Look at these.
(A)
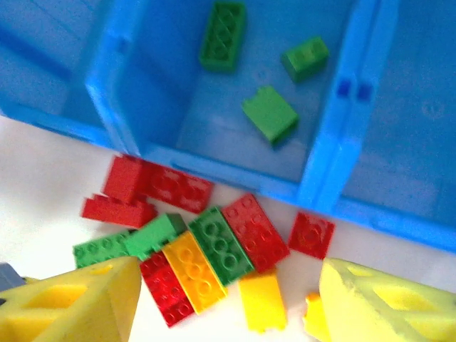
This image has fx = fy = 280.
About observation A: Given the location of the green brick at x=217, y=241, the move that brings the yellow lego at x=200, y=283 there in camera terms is 1.5 cm to the right, 3.5 cm up and 0.3 cm forward.
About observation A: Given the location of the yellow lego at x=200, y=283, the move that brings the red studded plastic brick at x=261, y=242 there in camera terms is 5.2 cm to the left, 3.7 cm down and 0.6 cm forward.
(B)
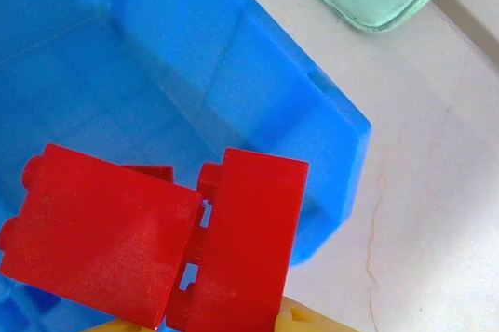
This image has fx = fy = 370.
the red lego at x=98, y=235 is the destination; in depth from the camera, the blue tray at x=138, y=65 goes closer
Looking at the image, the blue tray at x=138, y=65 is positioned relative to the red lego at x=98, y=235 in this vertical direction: up.
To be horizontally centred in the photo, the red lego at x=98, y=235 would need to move right.
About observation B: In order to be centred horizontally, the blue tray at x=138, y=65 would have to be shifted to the right.
